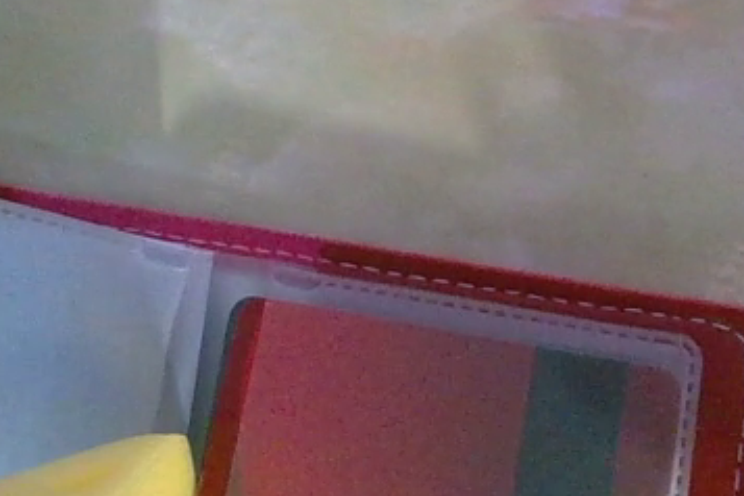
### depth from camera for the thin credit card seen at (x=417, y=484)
About 95 millimetres

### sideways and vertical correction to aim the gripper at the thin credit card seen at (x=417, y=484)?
9 millimetres left; 3 millimetres down

